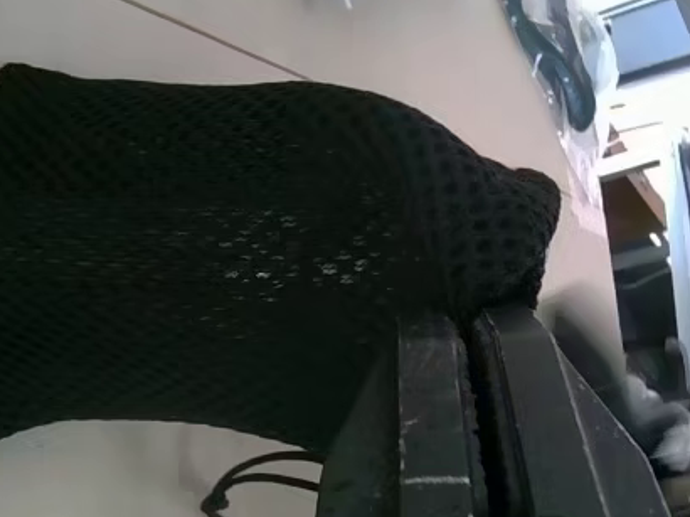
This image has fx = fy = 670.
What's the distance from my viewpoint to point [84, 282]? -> 13.8 centimeters.
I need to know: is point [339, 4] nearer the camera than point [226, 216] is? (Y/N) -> N.
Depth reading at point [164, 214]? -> 13.6 centimeters.
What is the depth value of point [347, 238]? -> 10.9 centimeters.
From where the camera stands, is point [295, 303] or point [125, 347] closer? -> Point [295, 303].
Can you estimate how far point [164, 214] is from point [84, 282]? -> 2.2 centimeters.
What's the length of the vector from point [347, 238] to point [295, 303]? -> 1.5 centimeters.
